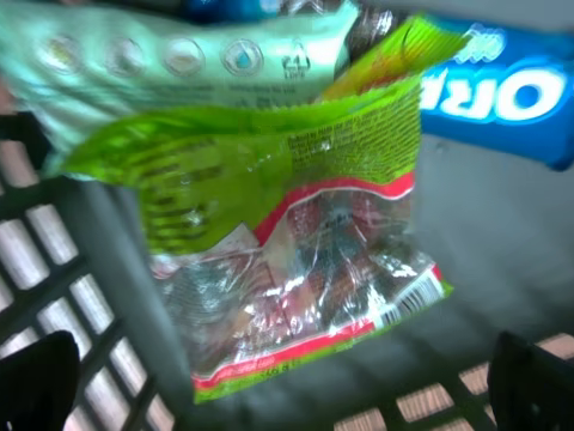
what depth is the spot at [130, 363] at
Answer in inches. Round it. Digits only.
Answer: 7
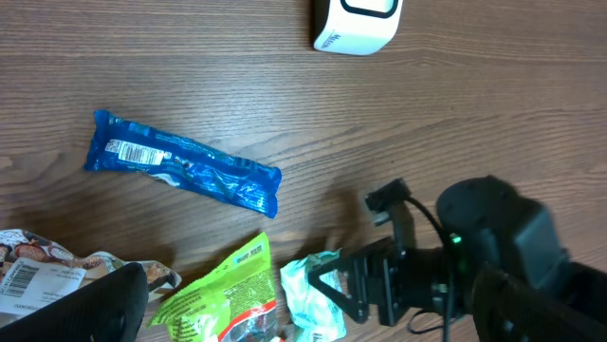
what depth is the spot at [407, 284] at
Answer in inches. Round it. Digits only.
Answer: 11
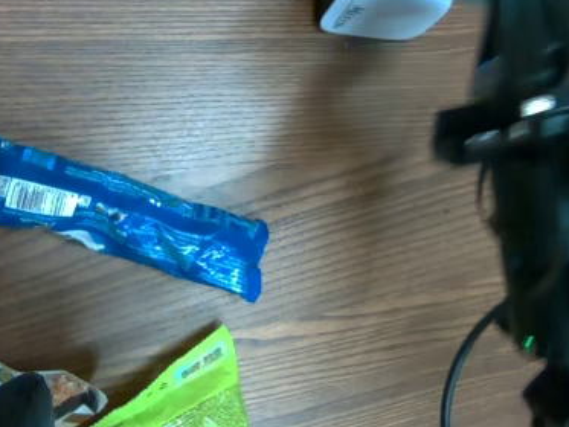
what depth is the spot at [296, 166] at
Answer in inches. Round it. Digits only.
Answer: 15
